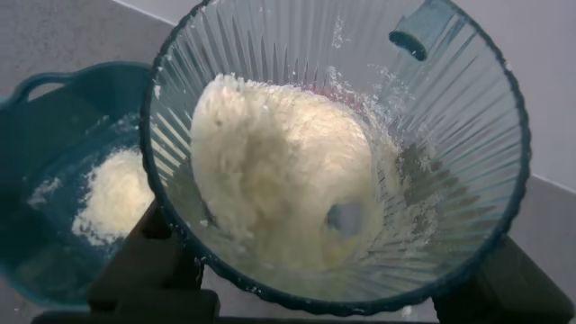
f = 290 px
| the spot at (95, 39)/the spot at (122, 270) closer to camera | the spot at (122, 270) |
| less depth (the spot at (544, 102) vs the spot at (51, 70)) | the spot at (51, 70) |
| d(the spot at (51, 70), the spot at (544, 102)) | 28 inches |
| the spot at (102, 47) z-depth | 16 inches |
| distance from the spot at (122, 270) to the spot at (102, 47) | 18 inches |
| farthest of the spot at (19, 76) and the spot at (535, 257) | the spot at (535, 257) |
